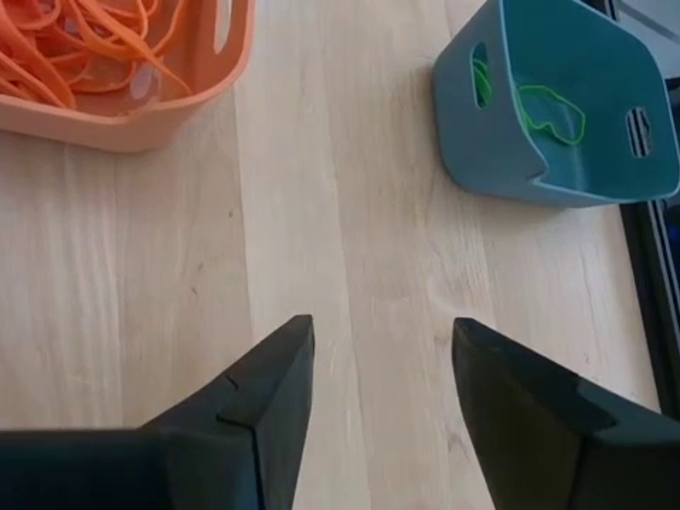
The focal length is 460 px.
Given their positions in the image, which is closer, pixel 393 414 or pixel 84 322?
pixel 84 322

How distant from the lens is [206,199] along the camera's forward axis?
18.2 centimetres

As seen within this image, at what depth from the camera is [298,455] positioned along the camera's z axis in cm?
8.8

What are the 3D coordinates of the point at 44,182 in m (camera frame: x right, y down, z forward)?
(-0.099, -0.024, 0.154)

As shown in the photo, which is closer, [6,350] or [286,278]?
[6,350]

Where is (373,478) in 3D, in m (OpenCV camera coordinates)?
(0.014, 0.095, 0.196)

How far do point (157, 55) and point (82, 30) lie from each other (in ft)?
0.083

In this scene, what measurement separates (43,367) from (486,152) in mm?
201

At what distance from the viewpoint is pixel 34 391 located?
0.142m

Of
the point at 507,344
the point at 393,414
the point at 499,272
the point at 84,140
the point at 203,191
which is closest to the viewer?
the point at 507,344

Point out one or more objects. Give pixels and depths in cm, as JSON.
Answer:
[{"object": "dark teal basket", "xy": [553, 115], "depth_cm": 31.4}]

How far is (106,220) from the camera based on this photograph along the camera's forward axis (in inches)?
6.38

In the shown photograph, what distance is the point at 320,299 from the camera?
20.0 cm

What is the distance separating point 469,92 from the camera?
224 millimetres

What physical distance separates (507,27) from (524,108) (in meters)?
0.062

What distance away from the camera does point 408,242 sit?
23.2 centimetres

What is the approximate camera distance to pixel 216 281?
178 millimetres

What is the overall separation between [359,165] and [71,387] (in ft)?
0.494
